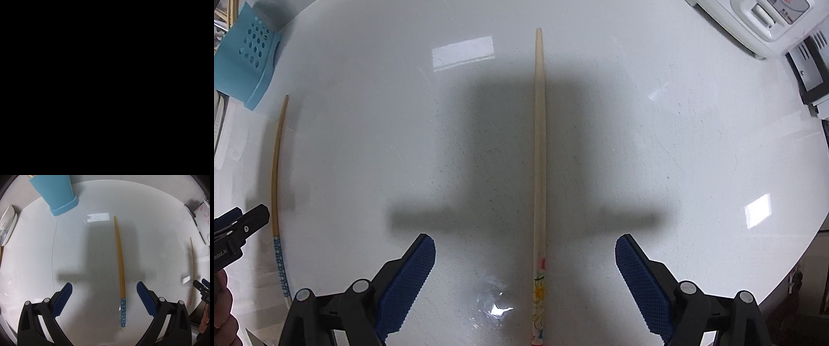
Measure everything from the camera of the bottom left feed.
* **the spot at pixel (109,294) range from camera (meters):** 0.132
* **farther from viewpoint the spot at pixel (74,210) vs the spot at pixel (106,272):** spot at pixel (74,210)
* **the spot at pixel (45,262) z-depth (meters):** 0.139
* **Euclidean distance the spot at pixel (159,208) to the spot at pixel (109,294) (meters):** 0.283
